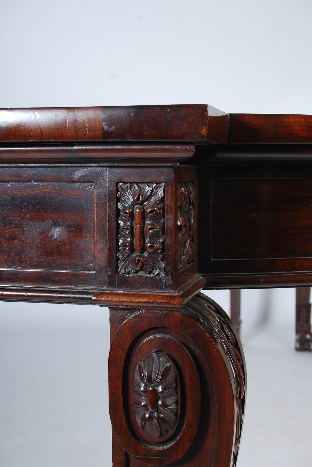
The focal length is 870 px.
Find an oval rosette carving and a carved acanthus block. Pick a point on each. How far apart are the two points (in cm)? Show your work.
Oval rosette carving: pixel (155, 396), depth ≈ 102.9 cm
Carved acanthus block: pixel (141, 228), depth ≈ 99.2 cm
Gap across the image ≈ 19.8 cm
Depth gap = 102.9 - 99.2 = 3.7 cm
Total distance = sqrt(gap across the image^2 + depth gap^2) = sqrt(19.8^2 + 3.7^2) = 20.1 cm
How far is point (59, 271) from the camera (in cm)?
104.3
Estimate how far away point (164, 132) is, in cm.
92.8
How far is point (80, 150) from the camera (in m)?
0.969
